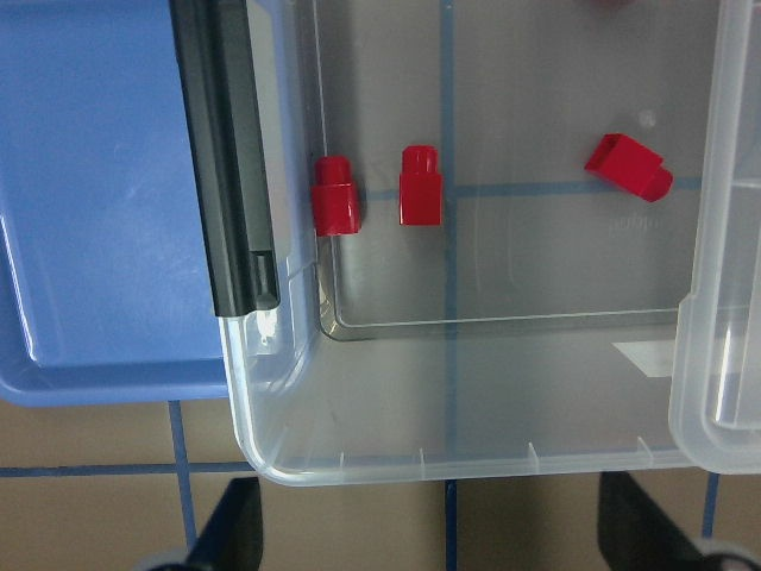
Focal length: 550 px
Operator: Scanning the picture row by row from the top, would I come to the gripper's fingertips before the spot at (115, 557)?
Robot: yes
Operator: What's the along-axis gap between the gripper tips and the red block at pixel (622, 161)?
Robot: 9.9in
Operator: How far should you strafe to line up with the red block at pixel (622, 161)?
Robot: 6.2in to the right
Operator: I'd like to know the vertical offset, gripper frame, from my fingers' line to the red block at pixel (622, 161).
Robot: 4.8in up
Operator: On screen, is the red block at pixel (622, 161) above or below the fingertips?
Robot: above
